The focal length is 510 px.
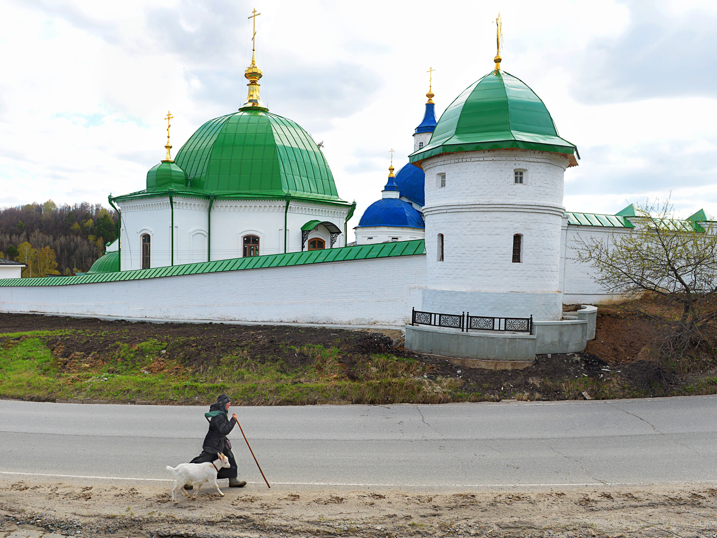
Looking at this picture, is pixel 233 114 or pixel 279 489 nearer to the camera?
pixel 279 489

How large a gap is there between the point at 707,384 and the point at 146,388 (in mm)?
12516

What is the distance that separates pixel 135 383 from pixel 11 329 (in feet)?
36.3

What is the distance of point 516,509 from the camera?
18.7 ft

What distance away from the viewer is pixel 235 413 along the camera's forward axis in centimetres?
955

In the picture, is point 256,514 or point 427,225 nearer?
point 256,514

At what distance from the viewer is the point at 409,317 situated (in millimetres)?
14881

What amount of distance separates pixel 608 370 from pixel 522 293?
265 cm

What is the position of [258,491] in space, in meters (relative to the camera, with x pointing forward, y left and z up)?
(6.13, 1.21, -2.69)

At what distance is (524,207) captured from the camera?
13037mm

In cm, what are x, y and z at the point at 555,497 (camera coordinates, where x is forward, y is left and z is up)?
(602, -233, -271)

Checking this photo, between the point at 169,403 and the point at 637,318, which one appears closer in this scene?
the point at 169,403

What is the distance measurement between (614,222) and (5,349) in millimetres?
19615

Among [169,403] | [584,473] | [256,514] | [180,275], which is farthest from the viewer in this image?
[180,275]

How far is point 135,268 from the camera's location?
23.2m

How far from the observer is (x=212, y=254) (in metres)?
22.9

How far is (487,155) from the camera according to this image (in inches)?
511

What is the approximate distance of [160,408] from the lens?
9.75 m

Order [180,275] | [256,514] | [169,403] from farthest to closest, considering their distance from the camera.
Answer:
[180,275], [169,403], [256,514]

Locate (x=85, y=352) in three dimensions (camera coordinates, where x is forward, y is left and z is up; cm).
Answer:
(1366, 741, -225)

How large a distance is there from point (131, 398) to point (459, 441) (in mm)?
6693

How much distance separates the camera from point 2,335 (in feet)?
51.9

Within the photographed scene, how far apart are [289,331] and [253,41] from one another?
722 inches
